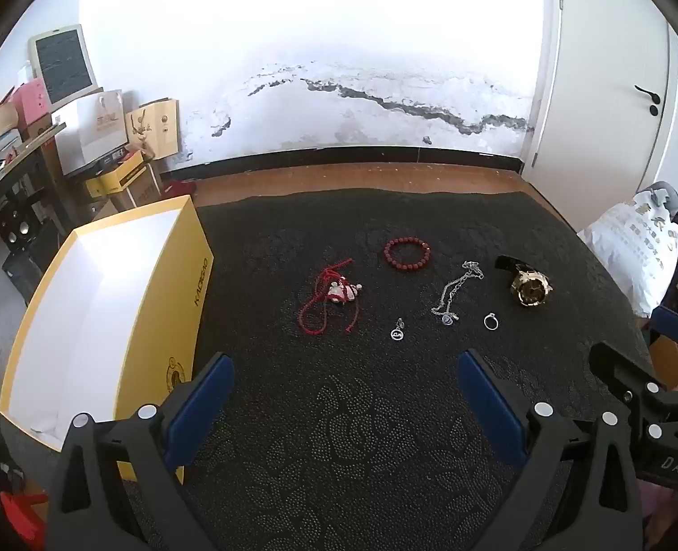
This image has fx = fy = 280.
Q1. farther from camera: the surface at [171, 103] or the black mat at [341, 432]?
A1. surface at [171, 103]

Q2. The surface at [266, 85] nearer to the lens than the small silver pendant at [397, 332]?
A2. no

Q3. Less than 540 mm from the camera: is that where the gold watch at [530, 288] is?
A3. yes

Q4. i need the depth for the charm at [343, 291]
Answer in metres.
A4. 0.310

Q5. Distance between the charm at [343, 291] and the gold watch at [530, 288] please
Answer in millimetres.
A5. 237

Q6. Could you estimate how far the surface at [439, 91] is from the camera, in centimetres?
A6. 124.8

